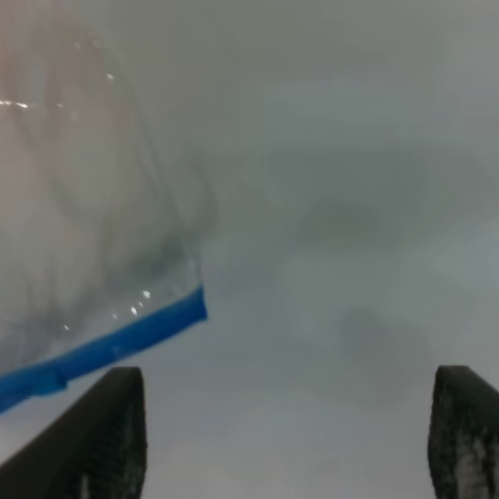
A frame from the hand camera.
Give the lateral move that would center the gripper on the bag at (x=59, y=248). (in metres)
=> 0.072 metres to the left.
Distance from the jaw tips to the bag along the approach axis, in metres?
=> Around 0.109 metres.
